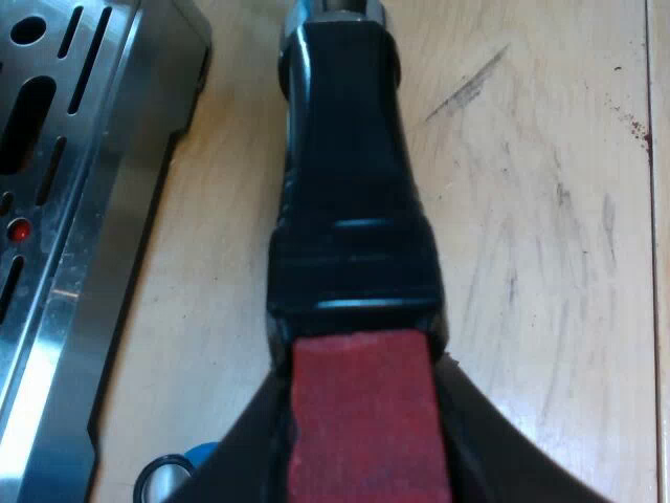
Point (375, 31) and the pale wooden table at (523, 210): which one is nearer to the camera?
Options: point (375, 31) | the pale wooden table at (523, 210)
point (375, 31)
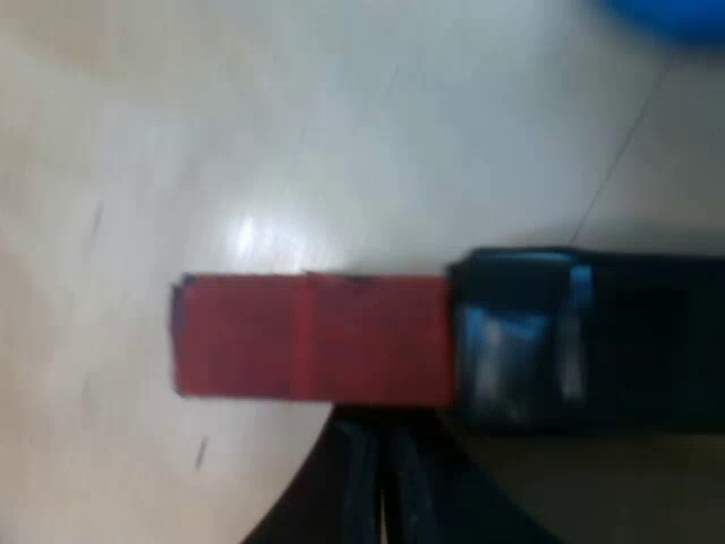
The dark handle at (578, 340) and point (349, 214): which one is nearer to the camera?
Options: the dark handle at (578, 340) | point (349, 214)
the dark handle at (578, 340)
